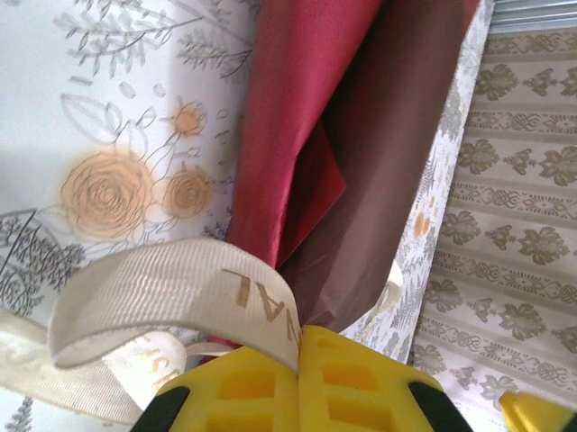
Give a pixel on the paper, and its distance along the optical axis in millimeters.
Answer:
(297,135), 152 millimeters

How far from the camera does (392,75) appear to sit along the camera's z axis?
0.173 m

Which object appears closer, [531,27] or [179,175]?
[179,175]

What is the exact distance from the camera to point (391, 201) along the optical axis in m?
0.190

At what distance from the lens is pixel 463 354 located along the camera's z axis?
679mm

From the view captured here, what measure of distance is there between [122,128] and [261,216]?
7.3 cm

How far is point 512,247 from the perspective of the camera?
636mm

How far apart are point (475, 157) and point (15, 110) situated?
72.0cm

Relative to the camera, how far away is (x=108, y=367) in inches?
6.53

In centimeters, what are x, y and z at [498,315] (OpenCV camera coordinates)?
(38.4, 18.4, 64.6)

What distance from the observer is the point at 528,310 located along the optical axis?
619mm

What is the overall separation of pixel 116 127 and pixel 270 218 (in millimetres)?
79

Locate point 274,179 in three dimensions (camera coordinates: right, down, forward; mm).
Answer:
(-8, -17, 159)

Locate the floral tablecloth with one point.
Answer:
(117, 108)

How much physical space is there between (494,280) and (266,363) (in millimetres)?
701

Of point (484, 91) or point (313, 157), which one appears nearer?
point (313, 157)

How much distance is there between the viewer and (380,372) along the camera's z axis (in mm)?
67

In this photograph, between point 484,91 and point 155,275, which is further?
point 484,91

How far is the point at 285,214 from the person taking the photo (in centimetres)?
16.8
